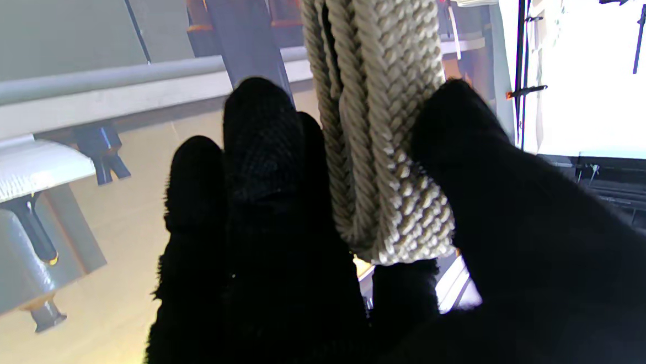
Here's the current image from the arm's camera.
Question: How far would I have to move to get from the spot at (300, 95) to the spot at (633, 59) in a straight line? In centimeters, please. Tell me briefly.
Answer: Straight line: 382.7 centimetres.

Question: distance from the spot at (124, 289) to the spot at (254, 53)? In centimeters, please. Tell me briefly.
Answer: Straight line: 31.4 centimetres.

Question: What's the z-distance of the spot at (633, 59) from the camera? In centimeters, please. Tell me briefly.
Answer: Roughly 274.0 centimetres.

